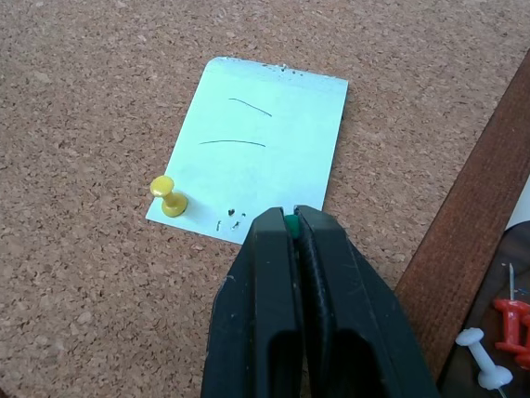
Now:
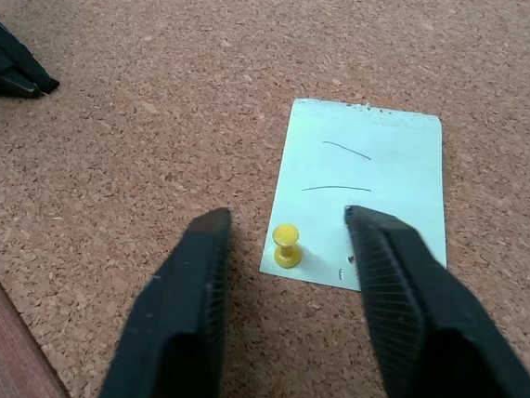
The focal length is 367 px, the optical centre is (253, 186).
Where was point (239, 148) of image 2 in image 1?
[132, 109]
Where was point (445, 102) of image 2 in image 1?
[334, 46]
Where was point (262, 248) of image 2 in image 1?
[151, 201]
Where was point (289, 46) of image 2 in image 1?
[185, 2]
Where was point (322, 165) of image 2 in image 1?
[210, 117]
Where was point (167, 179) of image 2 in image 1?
[61, 146]
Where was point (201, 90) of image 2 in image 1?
[95, 55]
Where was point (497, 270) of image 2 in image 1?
[365, 198]
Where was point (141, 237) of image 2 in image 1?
[36, 204]
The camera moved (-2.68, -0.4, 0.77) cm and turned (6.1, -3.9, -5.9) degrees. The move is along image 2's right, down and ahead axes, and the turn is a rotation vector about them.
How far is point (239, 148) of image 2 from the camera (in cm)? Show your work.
Same point in image 1: (132, 109)
Lens distortion: small
Corrected for the turn = (132, 109) rotated by (-6.1, 3.9, 5.9) degrees = (167, 140)
Parallax in x = 167 - 239 = -72 px
Pixels from centre = 167 - 253 = -86 px
Depth = (focal length * move right - pixels from centre * move ahead) / parallax = (367 * (-2.68) - (-86) * 0.77) / (-72) = (-983.56 - (-66.22)) / (-72) = -917.34 / (-72) = 12.7 cm
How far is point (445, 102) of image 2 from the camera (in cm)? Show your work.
Same point in image 1: (334, 46)
Lens distortion: small
Corrected for the turn = (334, 46) rotated by (-6.1, 3.9, 5.9) degrees = (369, 97)
Parallax in x = 369 - 445 = -76 px
Pixels from centre = 369 - 253 = 116 px
Depth = (focal length * move right - pixels from centre * move ahead) / parallax = (367 * (-2.68) - 116 * 0.77) / (-76) = (-983.56 - 89.32) / (-76) = -1072.88 / (-76) = 14.1 cm
